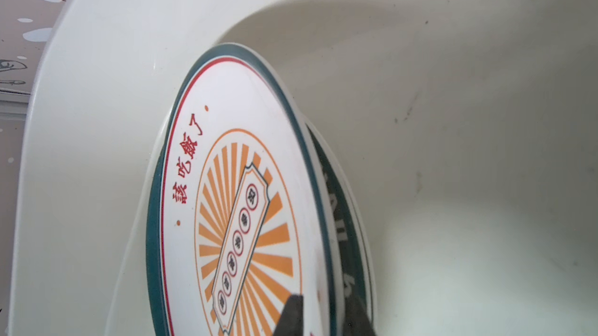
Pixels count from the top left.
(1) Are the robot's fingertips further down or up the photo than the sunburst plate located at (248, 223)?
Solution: Down.
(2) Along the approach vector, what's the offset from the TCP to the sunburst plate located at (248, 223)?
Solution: 5.6cm.
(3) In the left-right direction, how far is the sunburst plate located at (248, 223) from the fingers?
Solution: Left: 3.3cm.
